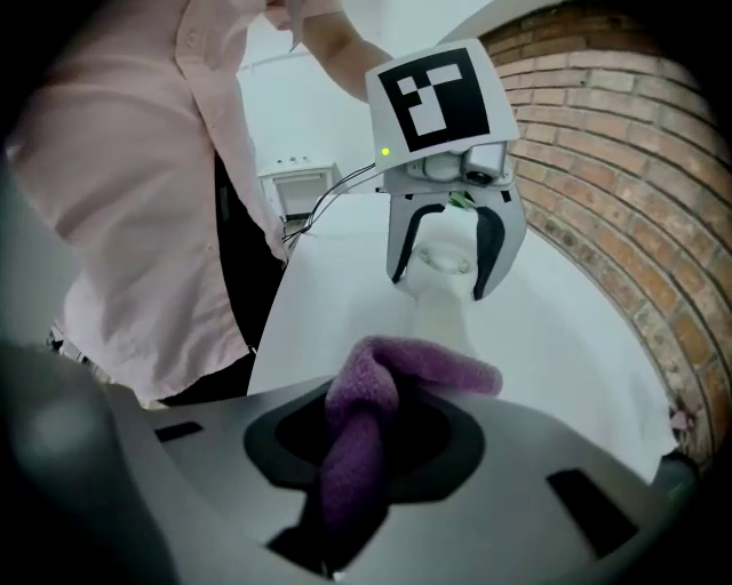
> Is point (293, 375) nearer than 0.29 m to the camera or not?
Yes
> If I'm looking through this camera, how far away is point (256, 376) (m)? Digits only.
0.110
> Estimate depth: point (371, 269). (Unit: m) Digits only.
0.214
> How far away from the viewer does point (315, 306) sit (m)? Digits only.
0.167
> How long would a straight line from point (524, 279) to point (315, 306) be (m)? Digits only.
0.296
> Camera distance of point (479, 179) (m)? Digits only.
0.089
